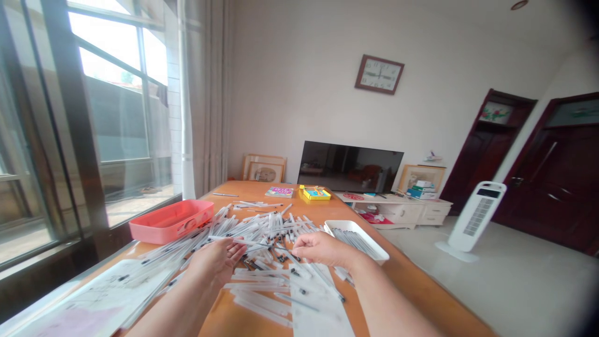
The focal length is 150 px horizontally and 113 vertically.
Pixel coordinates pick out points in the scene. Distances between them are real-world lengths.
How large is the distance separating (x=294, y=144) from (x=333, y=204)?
3.465 ft

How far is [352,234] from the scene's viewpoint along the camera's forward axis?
1.678 feet

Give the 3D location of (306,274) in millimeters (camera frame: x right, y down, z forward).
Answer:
(14, 329, 366)

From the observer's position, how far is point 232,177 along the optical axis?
1844mm

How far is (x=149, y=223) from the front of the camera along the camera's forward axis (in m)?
0.480

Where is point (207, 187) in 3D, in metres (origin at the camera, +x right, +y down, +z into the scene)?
(-0.765, 0.161, 1.220)

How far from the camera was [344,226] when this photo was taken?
55.2cm

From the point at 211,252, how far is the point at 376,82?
2.384m

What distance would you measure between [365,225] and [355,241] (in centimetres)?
20.2

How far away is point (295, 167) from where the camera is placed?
1.761 metres

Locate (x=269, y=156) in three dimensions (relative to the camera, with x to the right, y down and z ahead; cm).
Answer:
(-38.7, -25.8, 182.1)

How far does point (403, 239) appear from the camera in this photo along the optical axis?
6.215 feet

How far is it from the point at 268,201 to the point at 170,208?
42.1 cm

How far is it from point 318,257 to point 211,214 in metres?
0.478

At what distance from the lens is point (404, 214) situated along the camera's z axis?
2.032 metres

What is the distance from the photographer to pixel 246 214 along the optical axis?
0.661m

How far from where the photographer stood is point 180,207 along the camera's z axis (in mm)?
594
